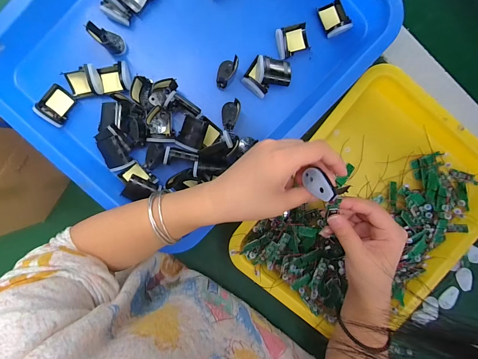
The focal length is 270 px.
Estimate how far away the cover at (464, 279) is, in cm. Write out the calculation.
Edges: (463, 267), (463, 291)
True size ≈ 3.6 cm
Size in pixels = 291 - 267 = 24 px
Distance = focal length * true size / size in pixels = 270 * 3.6 / 24 = 40.5 cm
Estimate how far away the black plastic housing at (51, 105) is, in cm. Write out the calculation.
Edges: (67, 91), (45, 120)
True size ≈ 4.6 cm
Size in pixels = sqrt((67 - 45)^2 + (120 - 91)^2) = 36 px
Distance = focal length * true size / size in pixels = 270 * 4.6 / 36 = 34.5 cm
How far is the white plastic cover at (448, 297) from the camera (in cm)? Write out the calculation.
Edges: (440, 307), (458, 289)
True size ≈ 3.9 cm
Size in pixels = sqrt((458 - 440)^2 + (307 - 289)^2) = 25 px
Distance = focal length * true size / size in pixels = 270 * 3.9 / 25 = 42.1 cm
